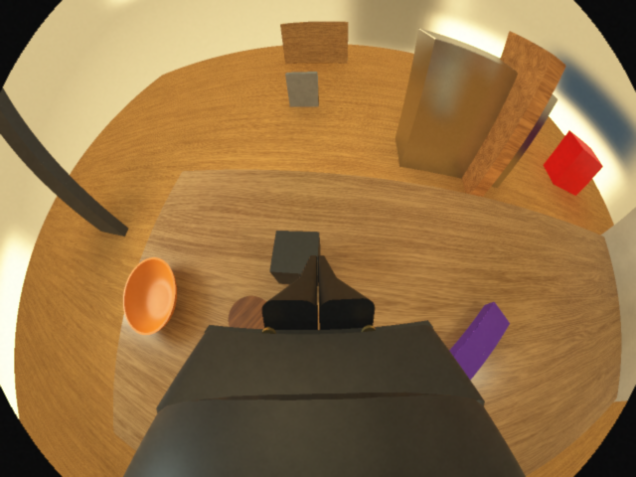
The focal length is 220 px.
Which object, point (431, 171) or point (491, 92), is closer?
point (491, 92)

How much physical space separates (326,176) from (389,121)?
5.177 feet

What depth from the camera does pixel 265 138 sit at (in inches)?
57.90

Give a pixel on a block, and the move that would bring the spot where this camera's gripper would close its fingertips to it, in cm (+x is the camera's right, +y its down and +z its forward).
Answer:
(480, 339), offset (19.1, 9.8, 2.3)

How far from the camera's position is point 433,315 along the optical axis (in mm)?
226

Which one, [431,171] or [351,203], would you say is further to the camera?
[431,171]

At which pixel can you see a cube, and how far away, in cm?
(293, 253), 22.0 cm

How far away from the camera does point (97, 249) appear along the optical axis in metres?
1.116

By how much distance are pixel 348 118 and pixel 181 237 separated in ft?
5.394

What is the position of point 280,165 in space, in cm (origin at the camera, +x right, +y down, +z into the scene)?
(-23.8, -46.7, 132.5)

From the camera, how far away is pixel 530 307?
210 mm

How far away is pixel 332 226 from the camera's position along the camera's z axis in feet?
0.940

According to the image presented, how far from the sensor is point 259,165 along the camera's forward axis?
1.338 m

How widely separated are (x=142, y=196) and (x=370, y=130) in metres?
1.855

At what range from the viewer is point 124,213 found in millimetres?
1255

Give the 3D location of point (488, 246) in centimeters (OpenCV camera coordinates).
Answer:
(26.0, 1.3, 26.1)

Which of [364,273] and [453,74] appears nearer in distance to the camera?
[364,273]

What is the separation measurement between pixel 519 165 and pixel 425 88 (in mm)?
1481

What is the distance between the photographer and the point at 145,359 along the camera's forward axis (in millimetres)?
205

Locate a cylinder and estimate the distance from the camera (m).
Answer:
(246, 313), 0.212 m

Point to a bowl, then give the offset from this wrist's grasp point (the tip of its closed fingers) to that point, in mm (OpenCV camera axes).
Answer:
(149, 296), offset (-246, 65, 81)
